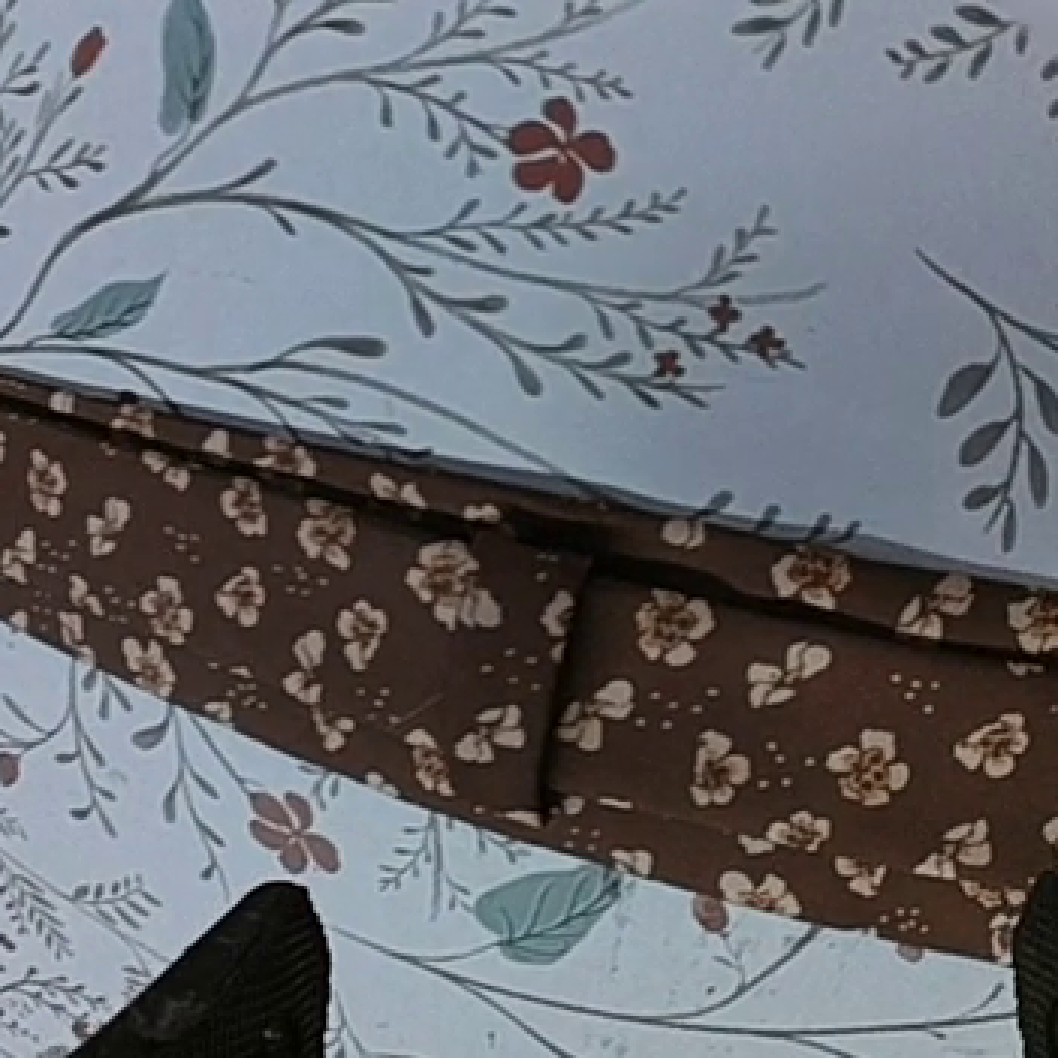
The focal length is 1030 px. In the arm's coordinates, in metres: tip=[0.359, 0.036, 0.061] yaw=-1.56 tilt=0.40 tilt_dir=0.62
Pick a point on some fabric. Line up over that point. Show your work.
Fabric: pixel (815, 733)
Going straight down, the gripper lands at: (741, 748)
Offset right in the image ≈ 0.010 m
Offset up in the image ≈ 0.003 m
Image right, in the arm's axes = (cos(yaw), sin(yaw)) = (cos(-1.56), sin(-1.56)) = (0.011, -1.000)
Image up, in the arm's axes = (-sin(yaw), cos(yaw)) = (1.000, 0.011)
Move = offset right × image right + offset up × image up = 0.010 × (0.011, -1.000) + 0.003 × (1.000, 0.011) = (0.003, -0.010) m
New position = tip + move = (0.359, 0.036) + (0.003, -0.010) = (0.362, 0.026) m
Length of the move = √(0.003² + (-0.010)²) = 0.010 m
Lined up already (within 0.02 m)? 0.010 < 0.02, so yes
